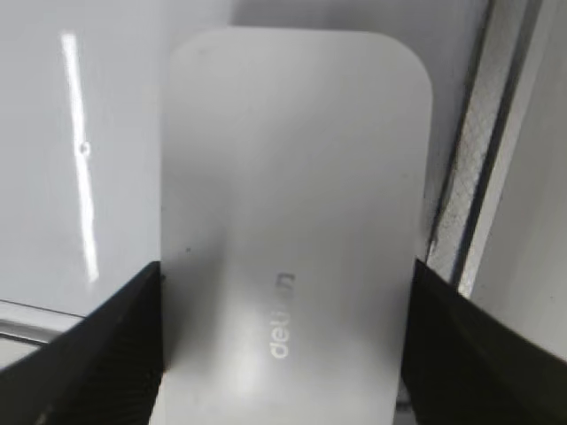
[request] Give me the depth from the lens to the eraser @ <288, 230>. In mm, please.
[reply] 99
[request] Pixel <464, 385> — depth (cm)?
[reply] 7.6
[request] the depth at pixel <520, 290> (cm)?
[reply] 16.2
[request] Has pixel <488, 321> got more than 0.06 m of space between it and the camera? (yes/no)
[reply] yes
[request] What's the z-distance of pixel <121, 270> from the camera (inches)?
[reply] 7.2
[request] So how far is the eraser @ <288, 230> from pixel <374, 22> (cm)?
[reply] 7.2
